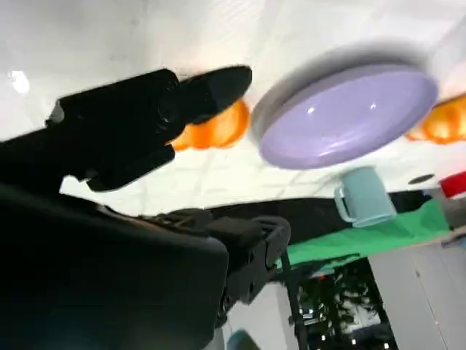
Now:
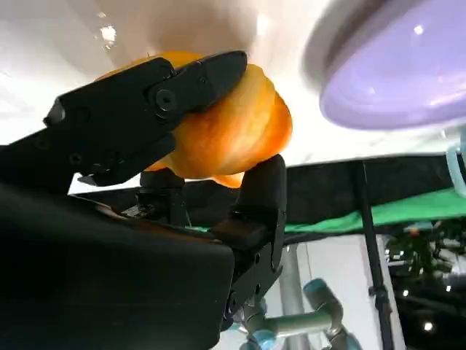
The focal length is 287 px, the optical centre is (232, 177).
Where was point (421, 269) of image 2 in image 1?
[330, 322]
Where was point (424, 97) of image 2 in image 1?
[316, 149]
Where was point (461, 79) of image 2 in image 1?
[334, 140]
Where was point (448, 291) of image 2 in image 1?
[353, 344]
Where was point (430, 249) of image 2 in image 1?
[335, 301]
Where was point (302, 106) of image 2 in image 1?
[244, 150]
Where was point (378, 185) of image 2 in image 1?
[291, 228]
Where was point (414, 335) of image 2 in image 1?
out of view
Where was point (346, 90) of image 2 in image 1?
[273, 140]
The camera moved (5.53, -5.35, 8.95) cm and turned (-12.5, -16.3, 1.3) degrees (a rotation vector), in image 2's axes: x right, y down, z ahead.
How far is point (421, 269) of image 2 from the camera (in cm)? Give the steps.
In image 1: (330, 322)
Lens distortion: small
Without the rotation = (330, 322) rotated by (12.5, 16.3, -1.3) degrees = (423, 262)
Disparity in y = 262 - 269 = -7 px, too small to triangulate
Depth ≈ 334.3 cm
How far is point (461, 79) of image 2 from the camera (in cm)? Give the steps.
In image 1: (334, 140)
Lens distortion: small
Without the rotation = (334, 140) rotated by (12.5, 16.3, -1.3) degrees = (448, 57)
Disparity in y = 57 - 79 = -22 px
Pixels from centre = 57 - 177 = -120 px
Depth = (focal length × move down - pixels from centre × move ahead) / disparity = (287 × (-5.35) - (-120) × 8.95) / (-22) = (-1535.45 - (-1074)) / (-22) = -461.45 / (-22) = 21.0 cm
